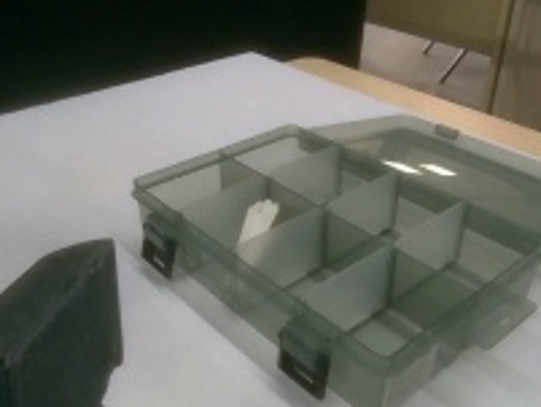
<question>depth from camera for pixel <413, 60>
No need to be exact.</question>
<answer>Depth: 260 centimetres.</answer>
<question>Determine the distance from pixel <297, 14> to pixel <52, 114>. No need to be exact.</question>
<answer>51 centimetres or so.</answer>
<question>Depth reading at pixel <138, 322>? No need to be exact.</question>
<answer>The depth is 30 centimetres.</answer>
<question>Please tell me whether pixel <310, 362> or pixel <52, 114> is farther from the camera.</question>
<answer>That's pixel <52, 114>.</answer>
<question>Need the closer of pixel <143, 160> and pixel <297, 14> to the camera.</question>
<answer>Pixel <143, 160> is nearer.</answer>
